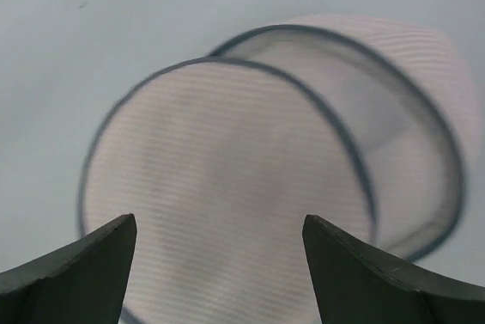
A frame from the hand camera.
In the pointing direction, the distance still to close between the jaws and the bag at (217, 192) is 2.8 cm.
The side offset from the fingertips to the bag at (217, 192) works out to 0.3 cm right.
